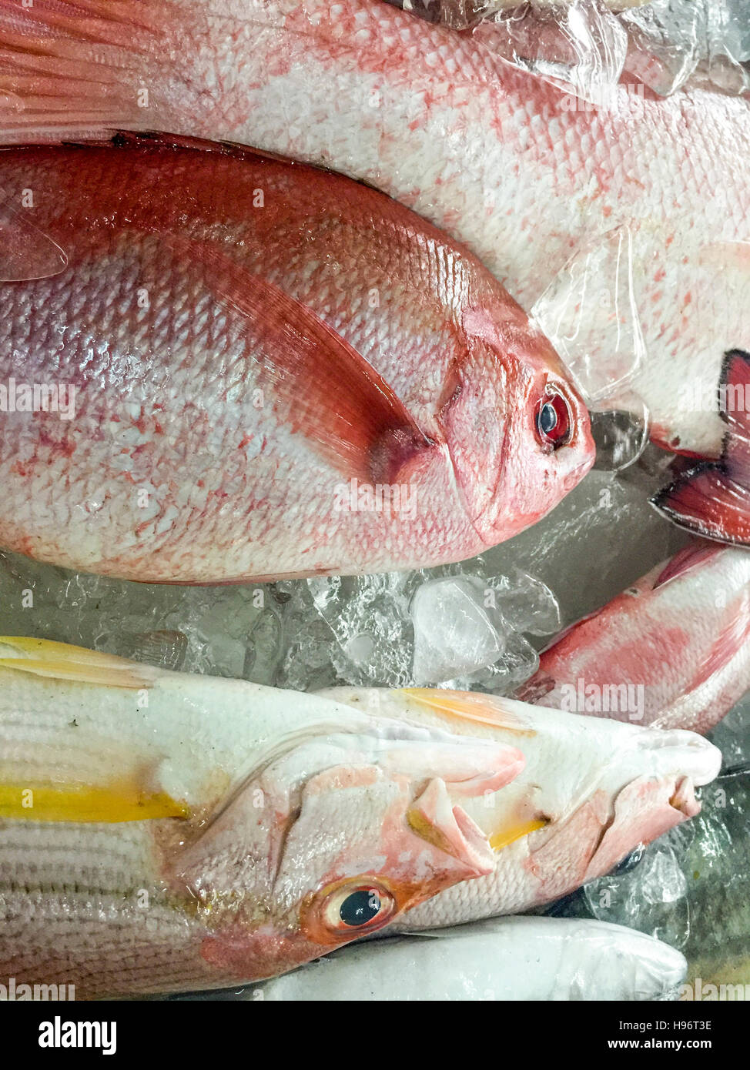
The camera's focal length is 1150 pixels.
For my lab report, what is the width of the ice cube seen at (455, 628) (centimetres)? Roughly is fine.
Answer:
It's about 3 cm across.
Measure how far the ice cube seen at (455, 628) and the whole fish seen at (491, 964) are from each other. Measure in centimetres. Roughly is fine.
Answer:
approx 10 cm
